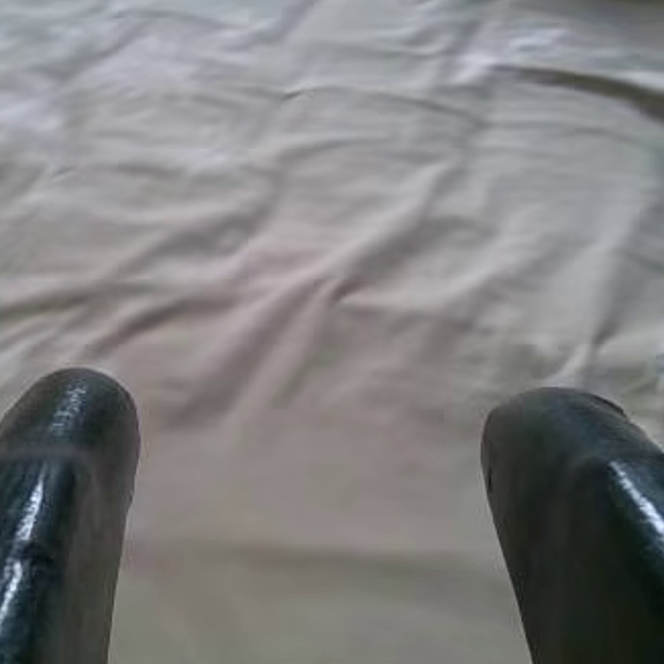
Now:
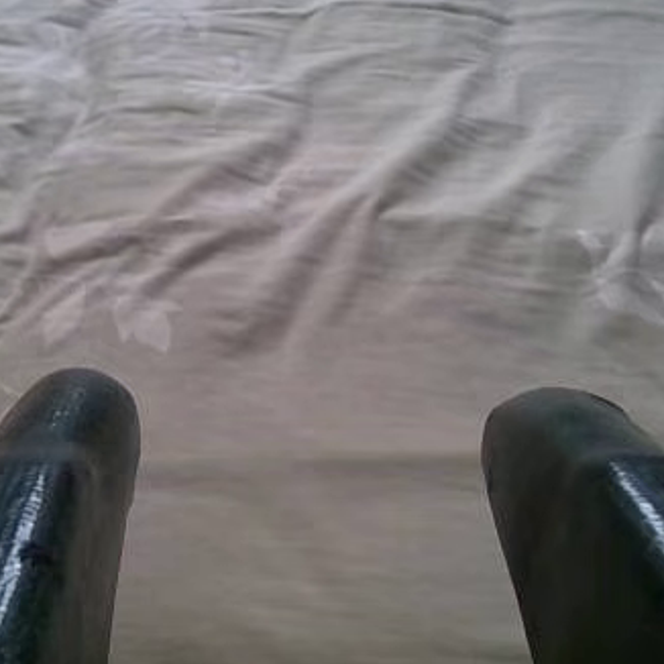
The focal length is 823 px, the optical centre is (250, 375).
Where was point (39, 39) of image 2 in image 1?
[21, 87]
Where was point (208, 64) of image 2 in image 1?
[186, 131]
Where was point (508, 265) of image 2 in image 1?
[463, 364]
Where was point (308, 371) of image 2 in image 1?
[247, 452]
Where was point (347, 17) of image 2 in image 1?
[329, 102]
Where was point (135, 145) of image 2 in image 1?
[101, 202]
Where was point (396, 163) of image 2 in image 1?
[361, 250]
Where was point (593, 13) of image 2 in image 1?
[569, 127]
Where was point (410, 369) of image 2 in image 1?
[352, 461]
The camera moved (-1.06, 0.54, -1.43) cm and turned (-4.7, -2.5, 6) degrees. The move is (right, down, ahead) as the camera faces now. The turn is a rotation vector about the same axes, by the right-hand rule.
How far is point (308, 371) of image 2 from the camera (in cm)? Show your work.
In image 1: (247, 452)
Lens distortion: small
With the camera's turn undone = (247, 452) rotated by (4.7, 2.5, -6) degrees = (287, 382)
Parallax in x = 287 − 308 = -21 px
Pixels from centre = 287 − 250 = 37 px
Depth = (focal length × move right − pixels from centre × move ahead) / parallax = (823 × (-1.06) − 37 × (-1.43)) / (-21) = (-872.38 − (-52.91)) / (-21) = -819.47 / (-21) = 39.0 cm
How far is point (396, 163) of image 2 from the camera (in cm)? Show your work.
In image 1: (361, 250)
Lens distortion: small
With the camera's turn undone = (361, 250) rotated by (4.7, 2.5, -6) degrees = (382, 166)
Parallax in x = 382 − 396 = -14 px
Pixels from centre = 382 − 250 = 132 px
Depth = (focal length × move right − pixels from centre × move ahead) / parallax = (823 × (-1.06) − 132 × (-1.43)) / (-14) = (-872.38 − (-188.76)) / (-14) = -683.62 / (-14) = 48.8 cm
